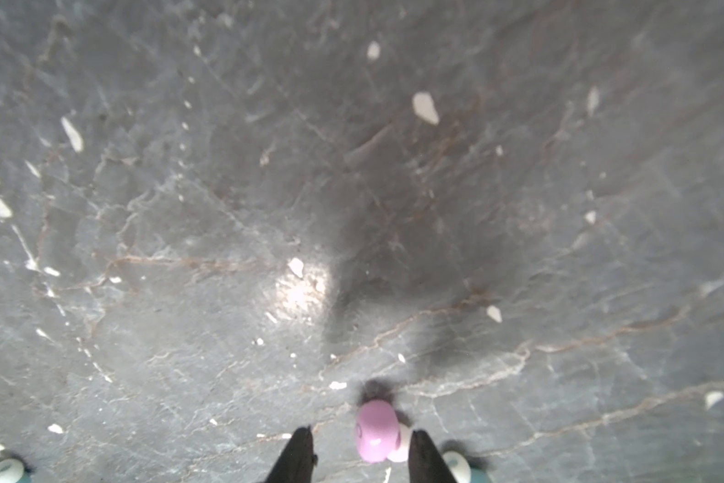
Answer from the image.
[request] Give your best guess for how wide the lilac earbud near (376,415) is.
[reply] 1.5 centimeters
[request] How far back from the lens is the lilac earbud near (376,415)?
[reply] 10.8 centimeters
